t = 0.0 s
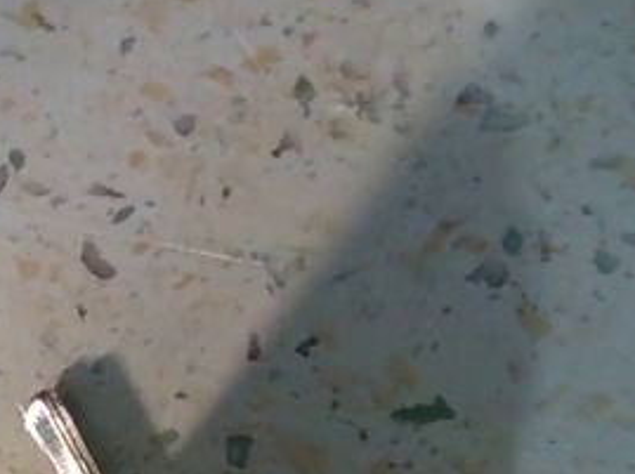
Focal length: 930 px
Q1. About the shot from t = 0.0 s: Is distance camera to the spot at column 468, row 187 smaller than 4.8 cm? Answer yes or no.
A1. No.

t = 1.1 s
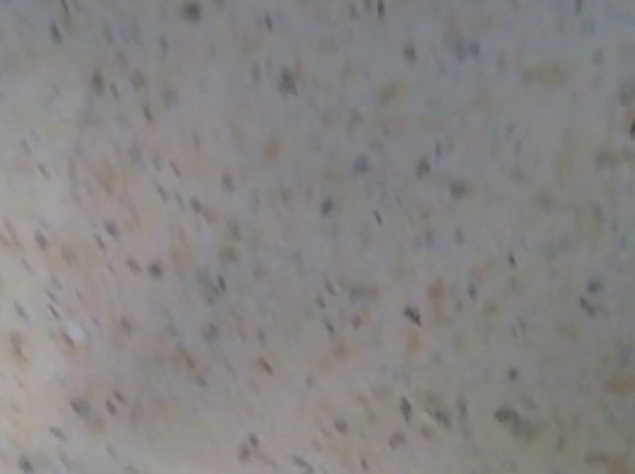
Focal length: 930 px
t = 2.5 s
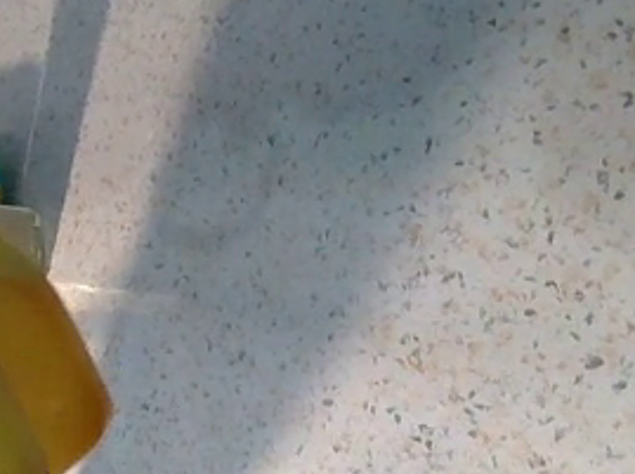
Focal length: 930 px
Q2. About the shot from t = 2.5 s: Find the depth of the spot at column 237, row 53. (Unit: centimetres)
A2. The camera is 34.1 cm from the spot at column 237, row 53.

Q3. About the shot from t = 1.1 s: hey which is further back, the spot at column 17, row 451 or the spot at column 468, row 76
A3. It would be the spot at column 17, row 451.

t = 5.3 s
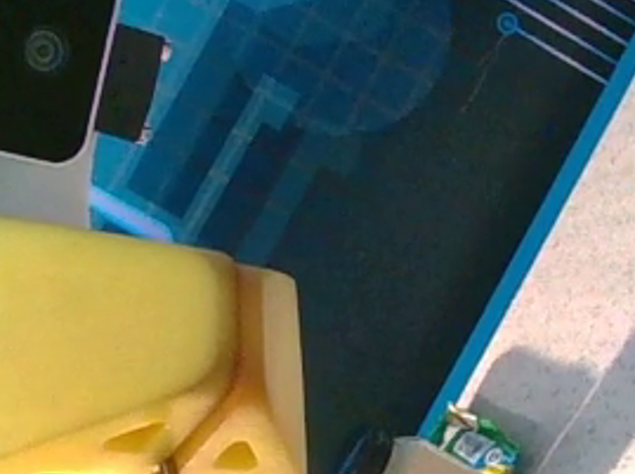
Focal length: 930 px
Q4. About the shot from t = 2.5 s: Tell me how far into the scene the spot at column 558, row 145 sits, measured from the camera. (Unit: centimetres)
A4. 23.0 cm.

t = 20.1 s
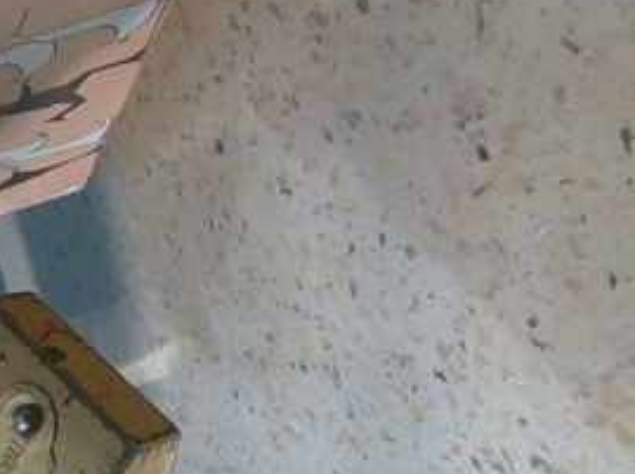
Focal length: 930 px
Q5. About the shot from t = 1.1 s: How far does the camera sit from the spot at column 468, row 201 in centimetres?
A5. Looks like 14.3 cm.

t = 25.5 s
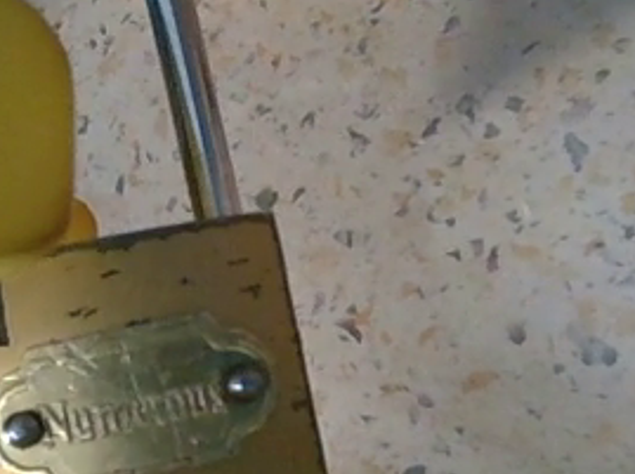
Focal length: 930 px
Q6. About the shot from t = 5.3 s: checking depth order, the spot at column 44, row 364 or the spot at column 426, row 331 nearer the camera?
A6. The spot at column 44, row 364 is closest.

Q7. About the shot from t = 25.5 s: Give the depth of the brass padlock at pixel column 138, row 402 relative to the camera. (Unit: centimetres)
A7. Depth: 7.2 cm.

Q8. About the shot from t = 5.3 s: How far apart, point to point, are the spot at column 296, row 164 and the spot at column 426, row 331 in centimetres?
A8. ~17.5 cm

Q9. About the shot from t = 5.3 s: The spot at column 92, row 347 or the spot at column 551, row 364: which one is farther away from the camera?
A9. The spot at column 551, row 364 is more distant.

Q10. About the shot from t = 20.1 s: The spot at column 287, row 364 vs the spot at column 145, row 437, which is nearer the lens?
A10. I'd say the spot at column 145, row 437.

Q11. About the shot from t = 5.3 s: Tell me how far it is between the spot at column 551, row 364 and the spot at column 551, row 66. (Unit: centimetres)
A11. 30.7 cm or so.

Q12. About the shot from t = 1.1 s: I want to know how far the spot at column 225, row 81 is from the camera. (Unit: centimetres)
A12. Maybe 16.1 cm.

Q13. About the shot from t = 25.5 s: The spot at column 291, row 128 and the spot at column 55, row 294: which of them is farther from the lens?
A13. The spot at column 291, row 128 is further away.

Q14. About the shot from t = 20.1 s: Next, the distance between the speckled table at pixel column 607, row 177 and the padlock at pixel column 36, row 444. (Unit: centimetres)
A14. Looks like 6.7 cm.

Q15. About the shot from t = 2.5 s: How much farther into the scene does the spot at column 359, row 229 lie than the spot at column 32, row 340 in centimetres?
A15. That's about 21.3 cm.

